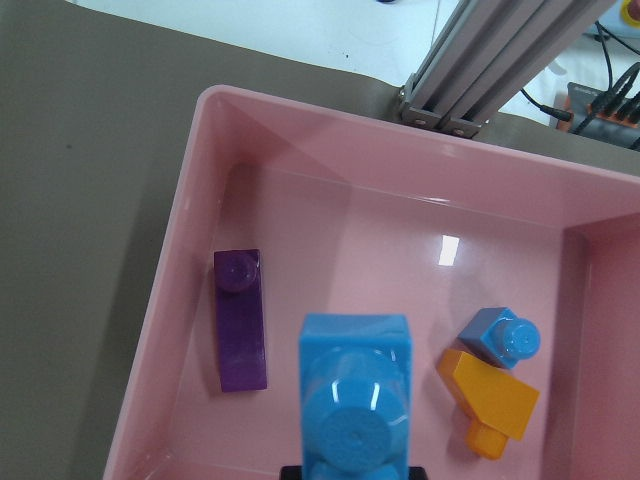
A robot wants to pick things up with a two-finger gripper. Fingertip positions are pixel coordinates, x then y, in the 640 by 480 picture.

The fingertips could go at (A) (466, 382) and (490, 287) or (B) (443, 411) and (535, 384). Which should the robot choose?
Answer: B

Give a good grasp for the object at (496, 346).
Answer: [[445, 346], [543, 414]]

